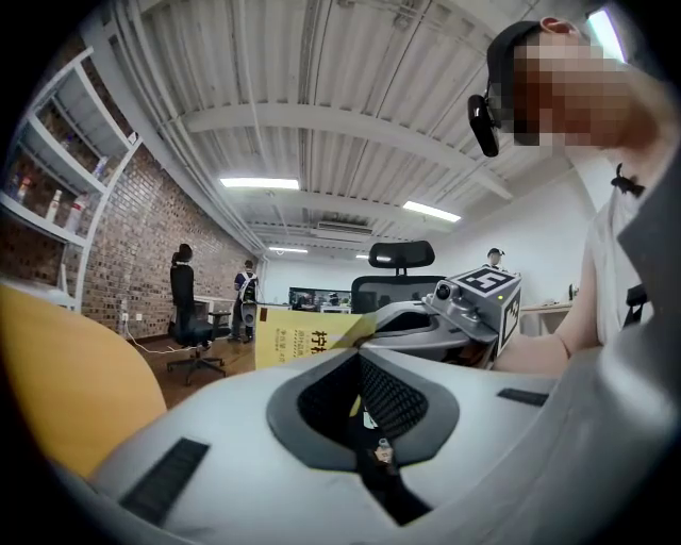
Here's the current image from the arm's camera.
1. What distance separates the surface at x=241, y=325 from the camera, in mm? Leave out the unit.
2544
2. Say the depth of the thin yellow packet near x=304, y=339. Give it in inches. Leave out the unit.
4.5
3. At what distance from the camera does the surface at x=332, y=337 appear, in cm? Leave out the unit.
11.7
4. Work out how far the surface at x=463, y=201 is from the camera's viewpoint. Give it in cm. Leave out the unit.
305.0
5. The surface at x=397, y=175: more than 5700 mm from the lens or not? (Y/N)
N.
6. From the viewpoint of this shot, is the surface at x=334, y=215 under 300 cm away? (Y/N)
N.
